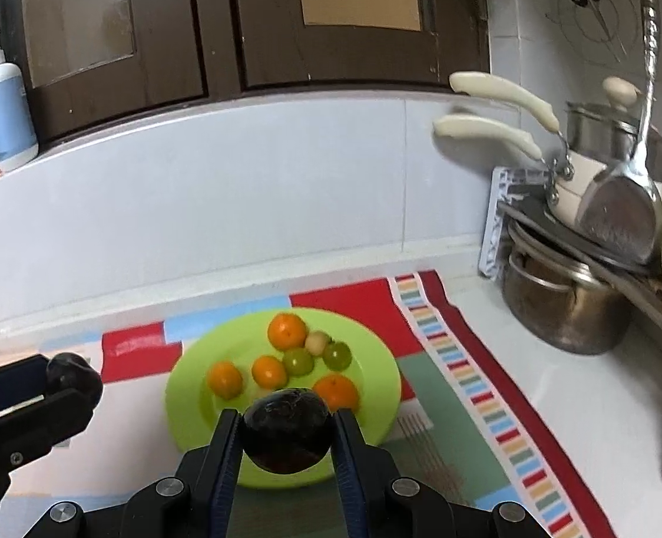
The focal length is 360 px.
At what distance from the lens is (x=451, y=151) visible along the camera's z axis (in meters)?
0.43

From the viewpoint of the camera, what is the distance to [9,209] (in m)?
0.29

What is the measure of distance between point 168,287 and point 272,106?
0.786 ft

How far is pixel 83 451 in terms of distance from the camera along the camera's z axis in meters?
0.25

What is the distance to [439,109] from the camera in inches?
15.59

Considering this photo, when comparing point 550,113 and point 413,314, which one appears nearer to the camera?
point 550,113

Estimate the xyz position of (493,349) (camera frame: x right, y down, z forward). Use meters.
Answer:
(0.185, 0.084, 0.371)

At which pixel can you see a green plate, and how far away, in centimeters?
[374, 388], 31.0 centimeters

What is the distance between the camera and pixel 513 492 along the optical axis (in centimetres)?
22.2

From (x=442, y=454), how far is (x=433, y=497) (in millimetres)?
230

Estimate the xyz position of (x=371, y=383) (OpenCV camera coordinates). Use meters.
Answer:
(0.038, 0.102, 0.314)

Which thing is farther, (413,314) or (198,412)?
(413,314)

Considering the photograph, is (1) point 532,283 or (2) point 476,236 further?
(2) point 476,236

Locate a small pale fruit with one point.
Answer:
(317, 342)

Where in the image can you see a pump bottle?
(3, 104)

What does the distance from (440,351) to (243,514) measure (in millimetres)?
256

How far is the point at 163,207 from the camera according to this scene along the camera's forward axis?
0.36 m

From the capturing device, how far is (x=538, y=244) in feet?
1.15

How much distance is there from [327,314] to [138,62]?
0.37m

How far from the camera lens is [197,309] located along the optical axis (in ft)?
1.34
